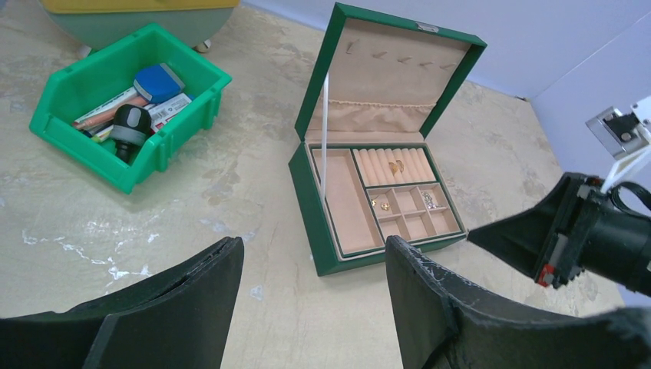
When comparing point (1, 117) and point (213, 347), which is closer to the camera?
point (213, 347)

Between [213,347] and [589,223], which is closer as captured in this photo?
[213,347]

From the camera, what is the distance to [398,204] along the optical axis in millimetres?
469

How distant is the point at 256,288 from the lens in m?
0.389

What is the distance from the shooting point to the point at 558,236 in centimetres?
27.6

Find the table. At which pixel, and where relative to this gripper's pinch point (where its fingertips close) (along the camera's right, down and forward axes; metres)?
[230,184], offset (-0.124, -0.029, 0.288)

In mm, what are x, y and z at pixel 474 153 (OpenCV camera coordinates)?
(307, -73, 700)

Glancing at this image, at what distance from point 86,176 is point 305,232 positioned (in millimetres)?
264

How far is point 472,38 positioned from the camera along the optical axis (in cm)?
43.7

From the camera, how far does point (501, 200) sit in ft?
2.181

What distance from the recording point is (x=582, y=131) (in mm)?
813

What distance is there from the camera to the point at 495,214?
636 mm

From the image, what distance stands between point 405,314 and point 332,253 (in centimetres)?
28.8

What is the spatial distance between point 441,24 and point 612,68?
439mm

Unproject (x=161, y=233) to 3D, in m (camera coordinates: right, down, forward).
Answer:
(-0.192, 0.052, 0.373)

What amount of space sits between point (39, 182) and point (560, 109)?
108.6 centimetres

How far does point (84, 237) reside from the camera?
340 mm

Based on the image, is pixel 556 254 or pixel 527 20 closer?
pixel 556 254
